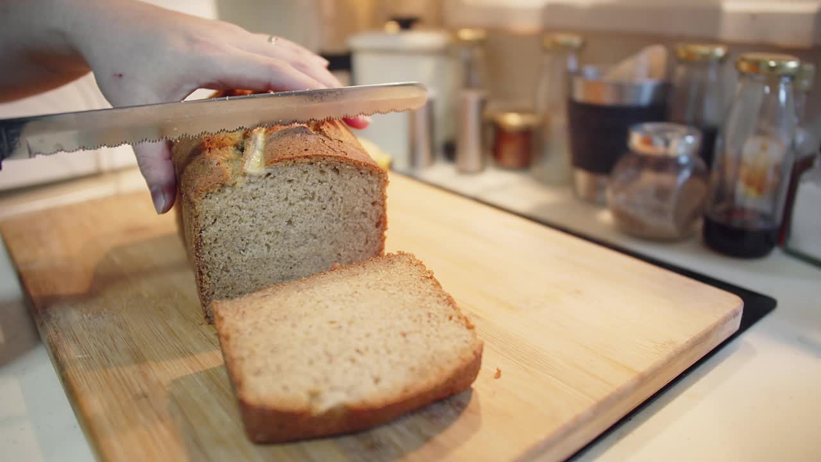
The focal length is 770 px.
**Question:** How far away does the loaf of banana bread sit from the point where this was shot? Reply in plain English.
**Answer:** 41.9 cm, roughly.

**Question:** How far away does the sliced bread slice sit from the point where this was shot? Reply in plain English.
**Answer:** 34.9 cm, roughly.

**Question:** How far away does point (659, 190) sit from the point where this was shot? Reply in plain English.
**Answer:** 52.6 cm, roughly.

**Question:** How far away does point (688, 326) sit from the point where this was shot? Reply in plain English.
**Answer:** 40.4 cm, roughly.

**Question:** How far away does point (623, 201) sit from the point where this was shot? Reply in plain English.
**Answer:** 54.2 cm, roughly.

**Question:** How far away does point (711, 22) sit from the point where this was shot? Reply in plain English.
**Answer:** 55.7 cm, roughly.

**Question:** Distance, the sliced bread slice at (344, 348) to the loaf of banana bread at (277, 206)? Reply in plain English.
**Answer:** About 10.6 cm apart.

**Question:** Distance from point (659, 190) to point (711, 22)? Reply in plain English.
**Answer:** Just about 13.7 cm.

